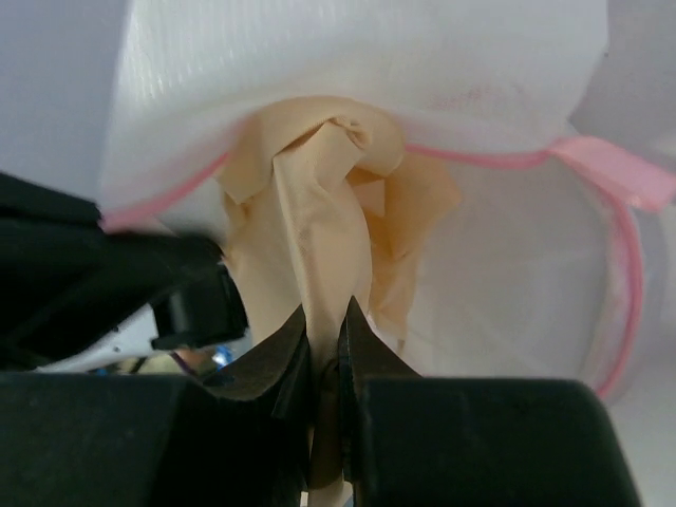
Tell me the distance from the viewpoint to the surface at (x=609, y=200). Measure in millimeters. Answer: I'd estimate 154 millimeters.
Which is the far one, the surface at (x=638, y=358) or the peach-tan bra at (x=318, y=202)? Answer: The surface at (x=638, y=358) is further.
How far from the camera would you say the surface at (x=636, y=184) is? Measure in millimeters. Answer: Close to 145 millimeters.
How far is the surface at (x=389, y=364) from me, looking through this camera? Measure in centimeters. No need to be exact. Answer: Looks like 8 centimeters.
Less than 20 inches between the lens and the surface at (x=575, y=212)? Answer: Yes.
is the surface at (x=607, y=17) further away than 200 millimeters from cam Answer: No.
